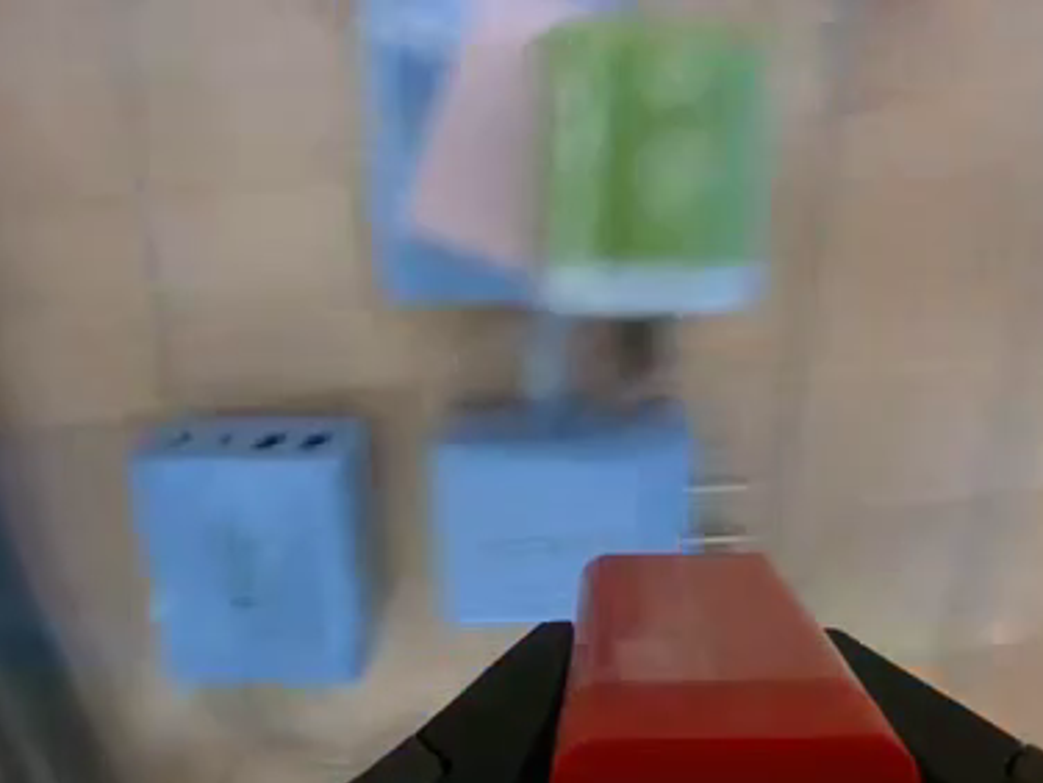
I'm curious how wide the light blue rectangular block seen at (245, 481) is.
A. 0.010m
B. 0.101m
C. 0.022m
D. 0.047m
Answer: D
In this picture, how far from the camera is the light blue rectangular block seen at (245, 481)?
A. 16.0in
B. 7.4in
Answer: B
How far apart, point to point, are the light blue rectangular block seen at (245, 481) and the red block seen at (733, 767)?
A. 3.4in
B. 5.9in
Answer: B
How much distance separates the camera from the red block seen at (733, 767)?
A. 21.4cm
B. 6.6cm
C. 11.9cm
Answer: B
